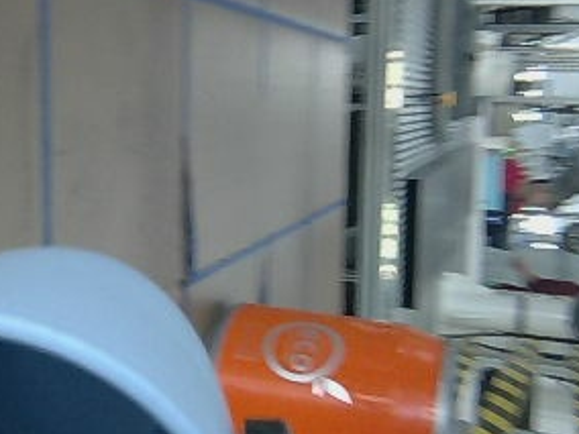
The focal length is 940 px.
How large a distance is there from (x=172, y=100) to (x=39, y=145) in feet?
0.652

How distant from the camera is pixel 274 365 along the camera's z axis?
0.801 meters

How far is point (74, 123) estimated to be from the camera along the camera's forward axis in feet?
1.921

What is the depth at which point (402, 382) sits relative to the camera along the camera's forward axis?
2.588ft

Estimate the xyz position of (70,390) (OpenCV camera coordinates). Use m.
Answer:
(-0.051, 0.040, 0.213)

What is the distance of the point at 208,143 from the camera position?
0.791m

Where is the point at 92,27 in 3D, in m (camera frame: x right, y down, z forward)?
(-0.127, -0.123, 0.604)

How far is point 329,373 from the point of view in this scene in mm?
793

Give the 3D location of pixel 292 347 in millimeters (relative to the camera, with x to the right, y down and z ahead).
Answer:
(2, 112, 818)

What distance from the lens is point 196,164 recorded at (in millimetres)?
772

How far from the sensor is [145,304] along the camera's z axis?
0.547 feet

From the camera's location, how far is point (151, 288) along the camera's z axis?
0.185 m

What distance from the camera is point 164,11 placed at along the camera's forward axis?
2.316ft

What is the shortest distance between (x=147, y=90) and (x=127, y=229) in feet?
0.341
